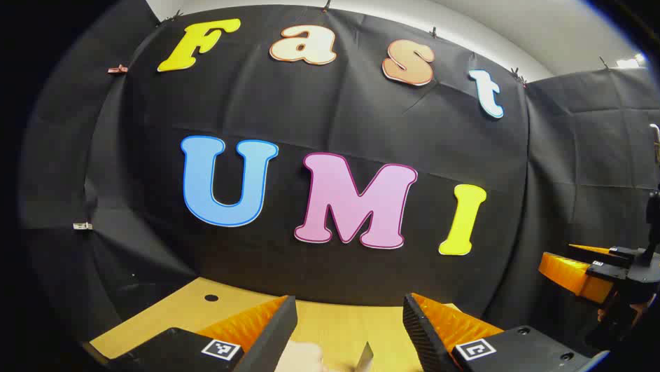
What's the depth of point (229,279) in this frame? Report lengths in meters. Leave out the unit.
0.769
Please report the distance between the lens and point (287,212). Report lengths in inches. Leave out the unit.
28.5
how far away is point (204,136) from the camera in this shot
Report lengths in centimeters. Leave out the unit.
69.1
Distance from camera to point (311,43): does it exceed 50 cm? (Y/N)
Y
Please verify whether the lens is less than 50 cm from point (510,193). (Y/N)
N
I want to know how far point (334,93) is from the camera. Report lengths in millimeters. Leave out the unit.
720
